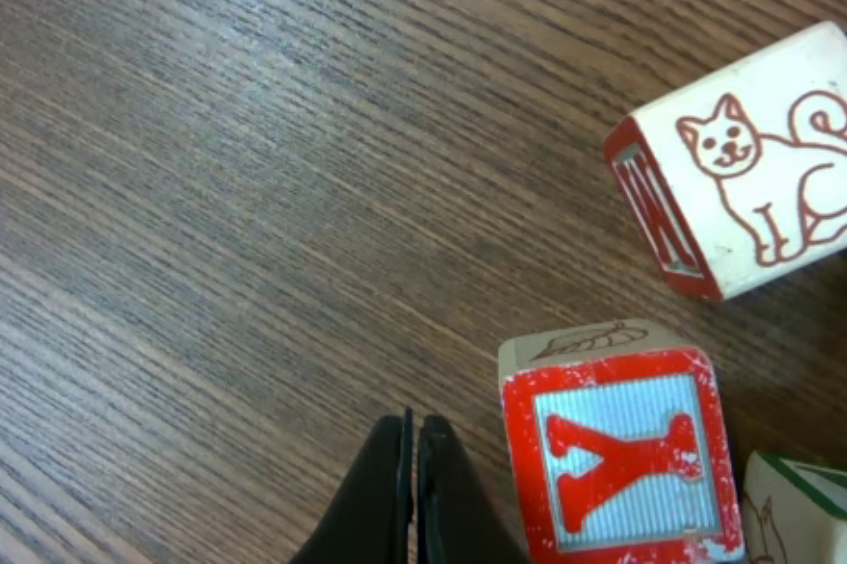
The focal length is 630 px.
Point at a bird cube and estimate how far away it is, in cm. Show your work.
Pixel: (609, 393)
Opposite edges: (514, 467), (725, 433)
Apparent size = sqrt((725 - 514)^2 + (467 - 433)^2) = 214 px
Real size: about 2.9 cm
Depth = focal length * real size / apparent size = 630 * 2.9 / 214 = 8.5 cm
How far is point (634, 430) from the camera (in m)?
0.086
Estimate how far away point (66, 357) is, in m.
0.132
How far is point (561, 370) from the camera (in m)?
0.089
